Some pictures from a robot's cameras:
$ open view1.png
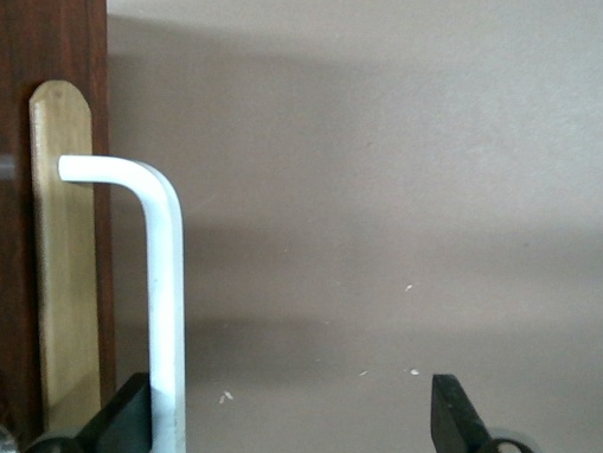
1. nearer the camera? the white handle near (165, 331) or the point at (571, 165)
The white handle near (165, 331).
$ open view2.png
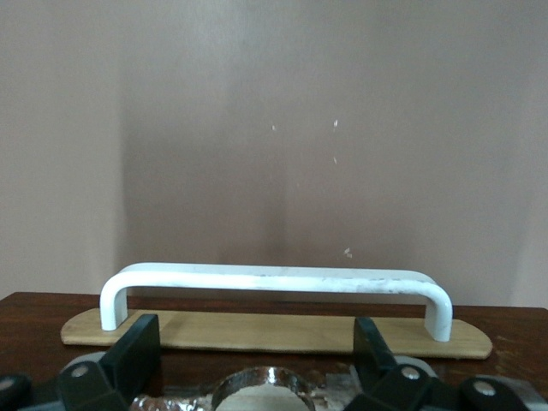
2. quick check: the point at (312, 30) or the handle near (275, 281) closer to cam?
The handle near (275, 281).
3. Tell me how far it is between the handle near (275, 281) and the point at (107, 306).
86 millimetres.
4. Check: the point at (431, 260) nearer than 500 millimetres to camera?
Yep.
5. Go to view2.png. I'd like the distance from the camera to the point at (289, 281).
165 millimetres.
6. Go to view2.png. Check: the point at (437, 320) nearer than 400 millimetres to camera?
Yep.
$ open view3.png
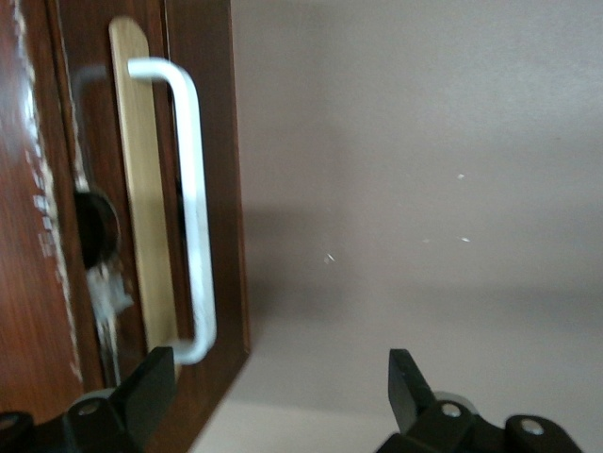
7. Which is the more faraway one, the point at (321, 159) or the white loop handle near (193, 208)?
The point at (321, 159).
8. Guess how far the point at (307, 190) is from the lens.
339 millimetres.
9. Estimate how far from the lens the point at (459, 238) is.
320 millimetres.
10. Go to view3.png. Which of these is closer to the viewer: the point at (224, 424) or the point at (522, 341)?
The point at (522, 341).
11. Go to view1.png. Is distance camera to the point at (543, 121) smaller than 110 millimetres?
Nope.
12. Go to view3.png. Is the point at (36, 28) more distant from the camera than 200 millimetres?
Nope.
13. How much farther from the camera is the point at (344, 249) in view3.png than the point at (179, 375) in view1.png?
202 millimetres.
